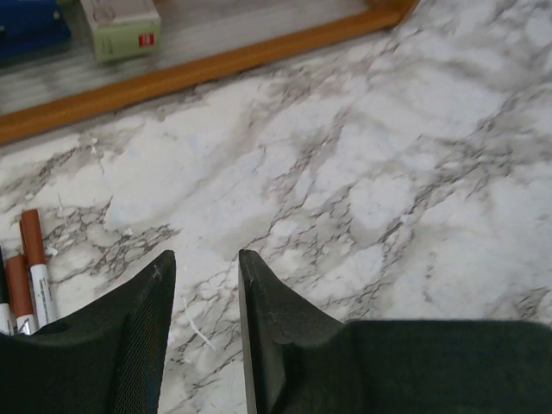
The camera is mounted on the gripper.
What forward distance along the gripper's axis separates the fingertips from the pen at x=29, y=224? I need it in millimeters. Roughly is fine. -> about 80 mm
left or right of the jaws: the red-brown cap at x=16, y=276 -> left
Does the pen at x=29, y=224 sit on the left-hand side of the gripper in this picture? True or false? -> true
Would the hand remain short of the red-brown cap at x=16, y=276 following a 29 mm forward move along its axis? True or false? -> true
